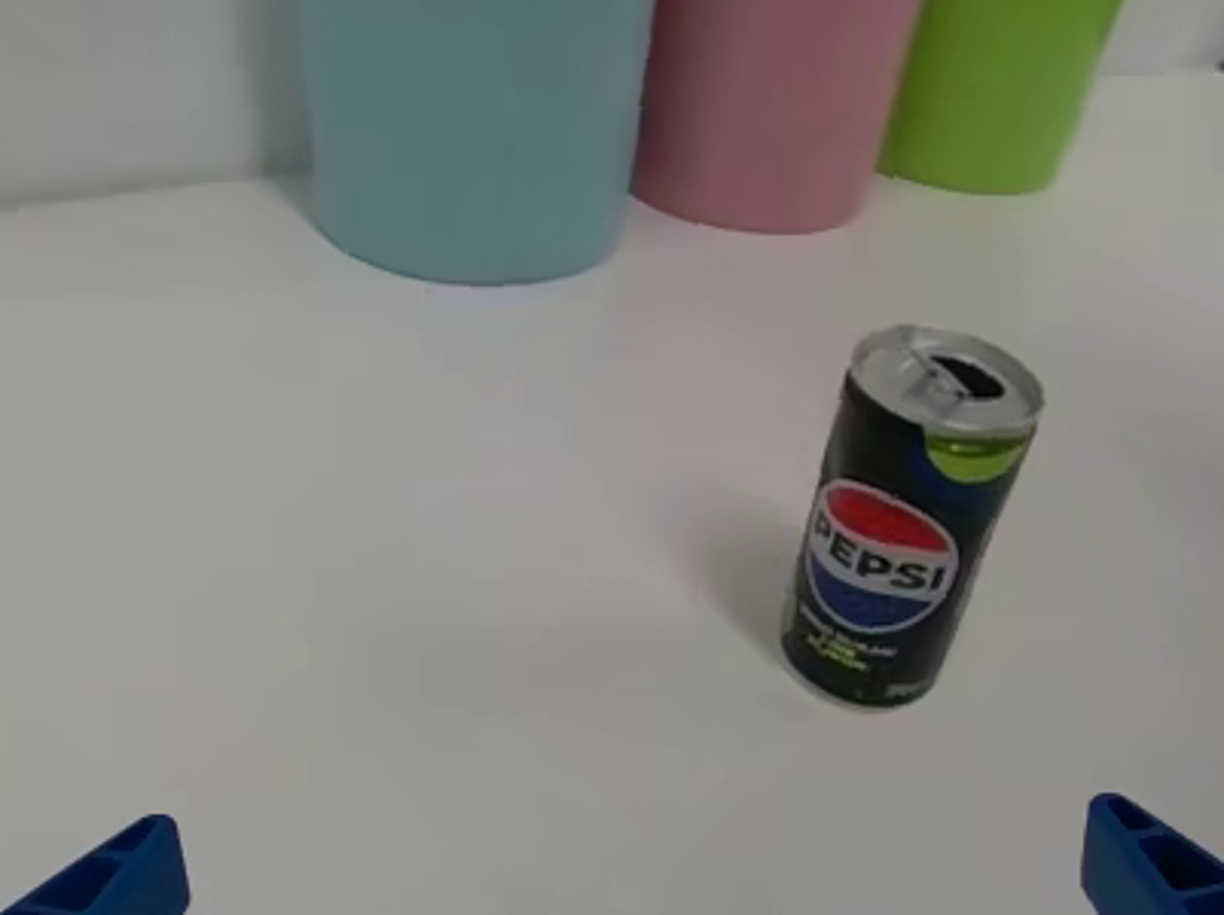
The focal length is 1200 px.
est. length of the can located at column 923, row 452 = 11.2 cm.
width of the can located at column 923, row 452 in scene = 4.7 cm.
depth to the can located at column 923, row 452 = 30.6 cm.
